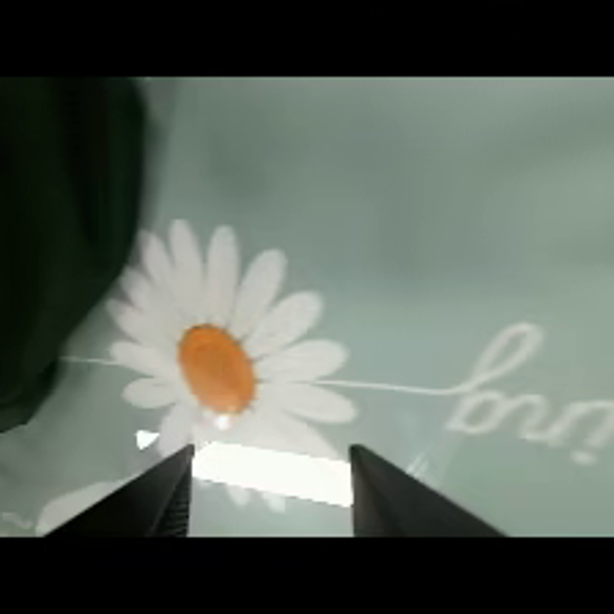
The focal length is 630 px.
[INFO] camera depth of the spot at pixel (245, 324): 25.1 centimetres
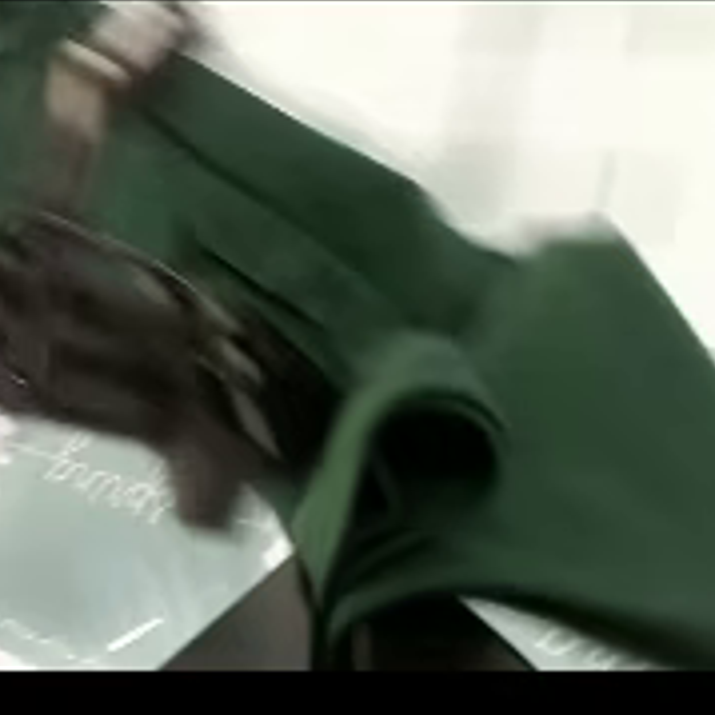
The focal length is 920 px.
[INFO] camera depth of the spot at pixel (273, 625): 14.4 centimetres
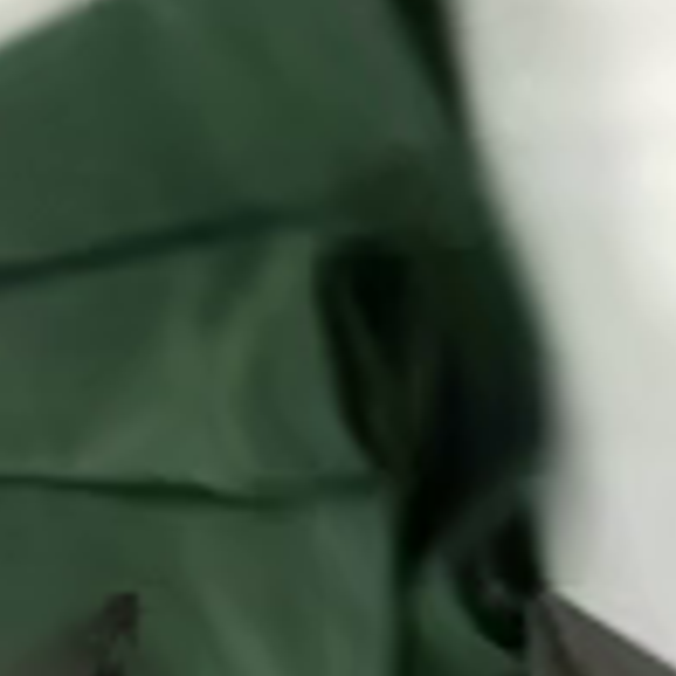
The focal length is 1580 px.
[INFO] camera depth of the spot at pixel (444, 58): 25.2 centimetres
